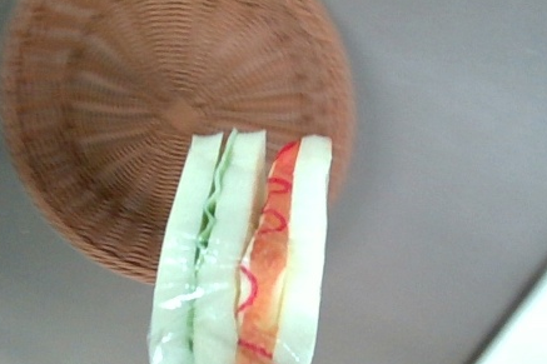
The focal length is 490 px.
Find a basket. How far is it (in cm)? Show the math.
Pixel: (168, 30)
Edges: (13, 157), (327, 14)
Span in pixels = √((327 − 13)² + (157 − 14)²) = 345 px
Real span ≈ 28.8 cm
Distance = focal length × real span / span in pixels = 490 × 28.8 / 345 = 40.9 cm
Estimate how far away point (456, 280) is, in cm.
46.2
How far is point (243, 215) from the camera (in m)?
0.14
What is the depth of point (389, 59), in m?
0.41
